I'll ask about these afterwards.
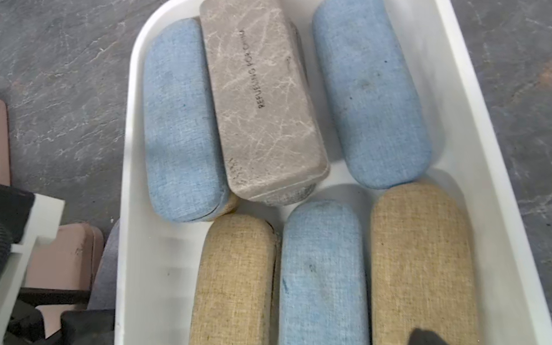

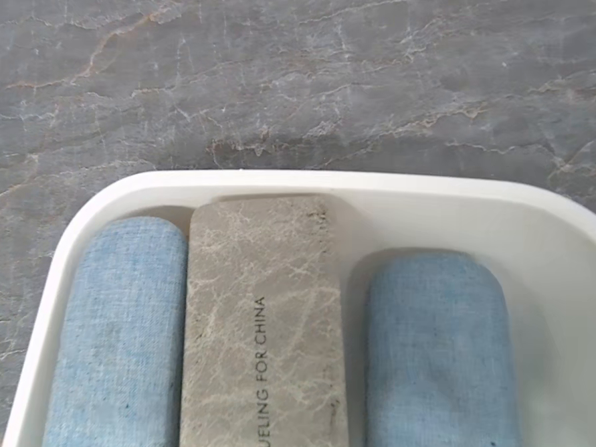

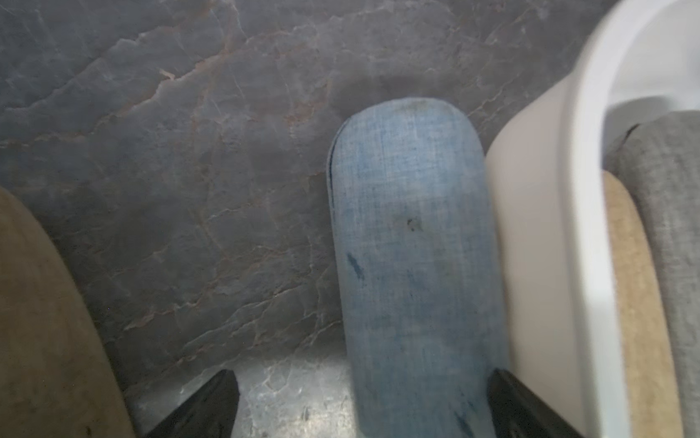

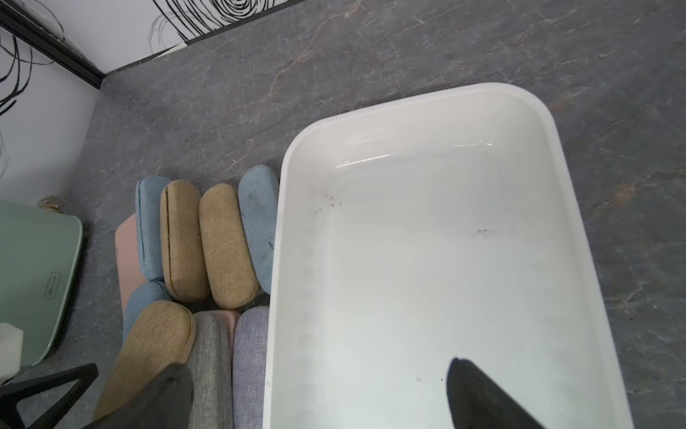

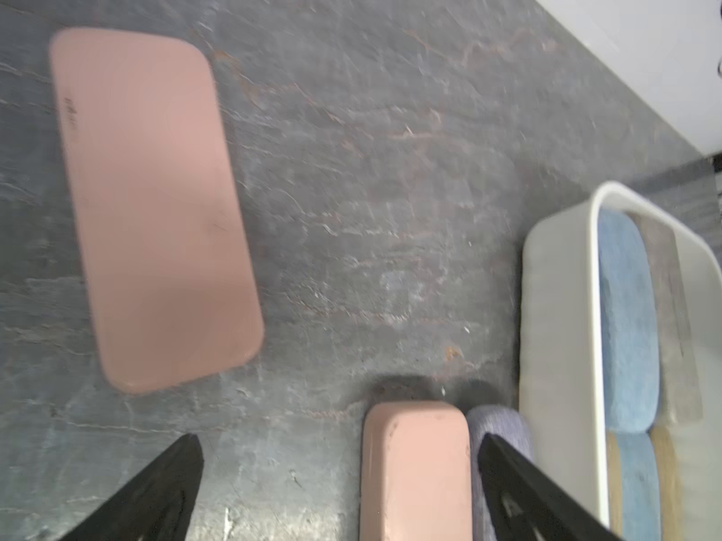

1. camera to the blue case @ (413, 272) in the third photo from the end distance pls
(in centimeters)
9.5 centimetres
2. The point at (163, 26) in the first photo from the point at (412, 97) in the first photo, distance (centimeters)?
21.8 centimetres
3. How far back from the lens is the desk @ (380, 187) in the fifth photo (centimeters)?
24.0 centimetres
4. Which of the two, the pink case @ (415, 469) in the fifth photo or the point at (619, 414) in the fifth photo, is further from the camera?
the point at (619, 414) in the fifth photo
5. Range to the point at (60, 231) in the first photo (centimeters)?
35.0 centimetres
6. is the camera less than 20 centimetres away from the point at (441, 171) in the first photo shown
no
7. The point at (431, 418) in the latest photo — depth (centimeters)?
19.4 centimetres
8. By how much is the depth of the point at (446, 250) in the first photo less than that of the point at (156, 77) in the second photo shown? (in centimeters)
9.4 centimetres
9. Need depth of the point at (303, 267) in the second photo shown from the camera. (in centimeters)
19.6 centimetres
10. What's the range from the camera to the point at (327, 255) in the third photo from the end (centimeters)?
12.7 centimetres
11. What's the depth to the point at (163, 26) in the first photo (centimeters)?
32.2 centimetres
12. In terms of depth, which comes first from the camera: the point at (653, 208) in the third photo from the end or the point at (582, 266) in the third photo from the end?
the point at (582, 266) in the third photo from the end
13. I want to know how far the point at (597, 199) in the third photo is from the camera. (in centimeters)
6.2 centimetres
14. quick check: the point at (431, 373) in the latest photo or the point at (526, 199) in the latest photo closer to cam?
the point at (431, 373) in the latest photo
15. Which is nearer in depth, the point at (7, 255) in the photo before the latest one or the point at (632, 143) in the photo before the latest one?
the point at (632, 143) in the photo before the latest one
